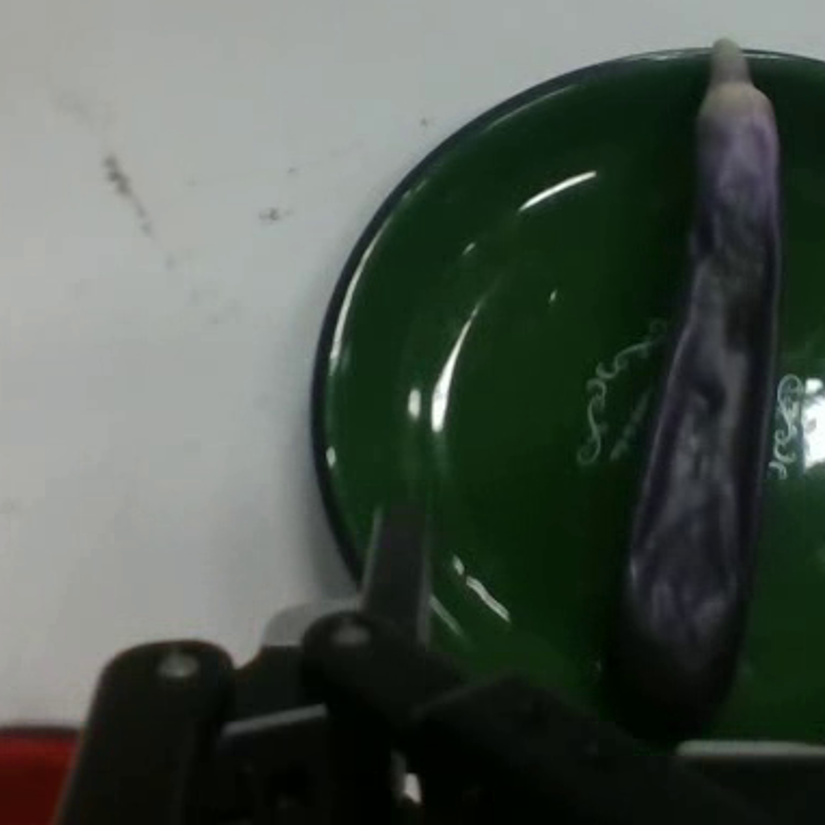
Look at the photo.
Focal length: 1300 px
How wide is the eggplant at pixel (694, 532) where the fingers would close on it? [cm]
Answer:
Looks like 3.0 cm.
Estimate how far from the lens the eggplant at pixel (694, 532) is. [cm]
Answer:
The eggplant at pixel (694, 532) sits about 34.1 cm away.
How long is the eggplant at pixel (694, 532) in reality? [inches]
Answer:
7.2 in or so.
